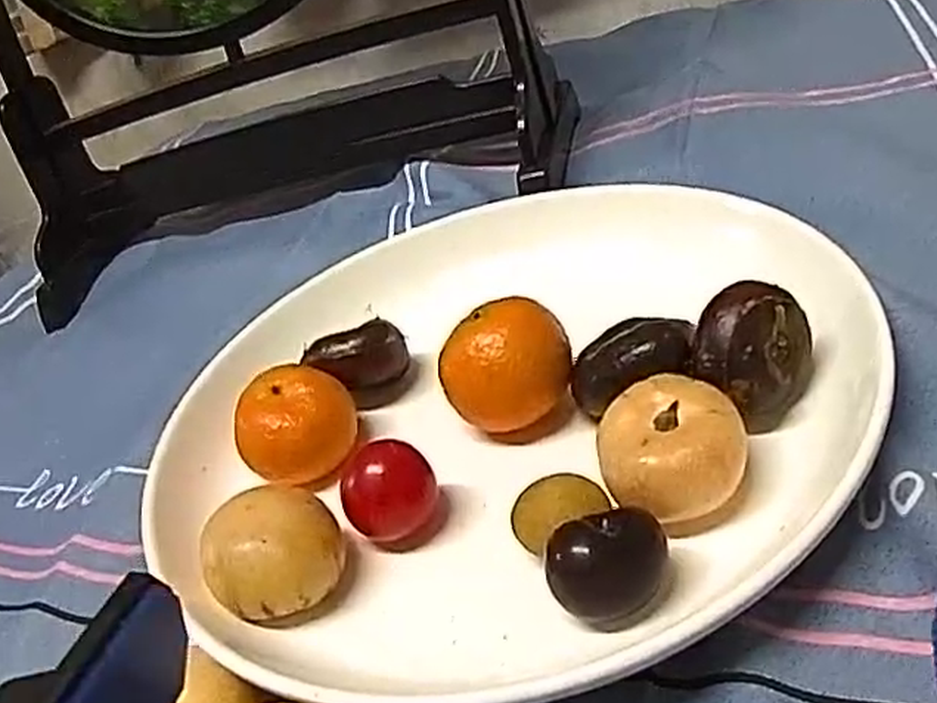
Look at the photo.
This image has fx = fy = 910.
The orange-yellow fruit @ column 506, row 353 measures 2in across.
